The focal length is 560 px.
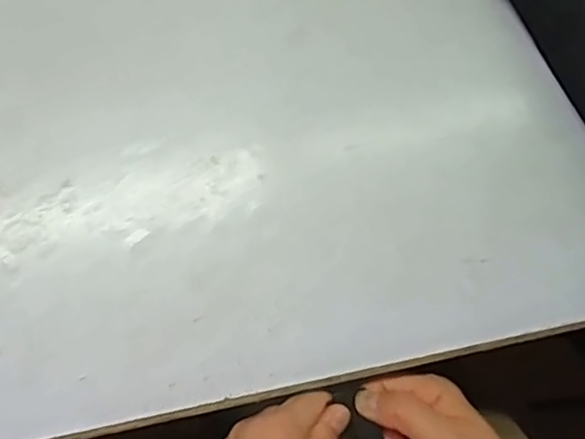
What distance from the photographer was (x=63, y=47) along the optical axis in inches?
15.10

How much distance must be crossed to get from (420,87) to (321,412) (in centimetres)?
23.7

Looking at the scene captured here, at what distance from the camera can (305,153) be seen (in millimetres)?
398

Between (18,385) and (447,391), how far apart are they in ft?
0.864

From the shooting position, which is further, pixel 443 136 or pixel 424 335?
pixel 443 136

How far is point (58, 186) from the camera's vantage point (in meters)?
0.366

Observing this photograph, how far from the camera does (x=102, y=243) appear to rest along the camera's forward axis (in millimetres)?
364

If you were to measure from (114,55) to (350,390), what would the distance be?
0.278m

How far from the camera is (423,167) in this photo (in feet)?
1.351

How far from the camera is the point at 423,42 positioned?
1.403 feet

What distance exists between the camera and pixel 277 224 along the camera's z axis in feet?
1.258

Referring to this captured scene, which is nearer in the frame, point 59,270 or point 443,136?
point 59,270

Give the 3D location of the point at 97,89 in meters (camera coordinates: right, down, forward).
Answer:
(-0.140, -0.093, 0.381)

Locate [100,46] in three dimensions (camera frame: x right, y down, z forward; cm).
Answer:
(-14.1, -12.7, 38.8)

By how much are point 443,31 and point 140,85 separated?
0.761 feet

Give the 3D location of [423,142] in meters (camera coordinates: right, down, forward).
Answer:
(0.094, -0.057, 0.416)

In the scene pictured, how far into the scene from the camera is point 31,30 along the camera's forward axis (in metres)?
0.387

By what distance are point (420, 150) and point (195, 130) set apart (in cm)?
16.2

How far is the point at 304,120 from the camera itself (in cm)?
40.5

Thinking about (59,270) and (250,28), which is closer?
(59,270)

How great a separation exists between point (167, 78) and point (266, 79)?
0.073 meters
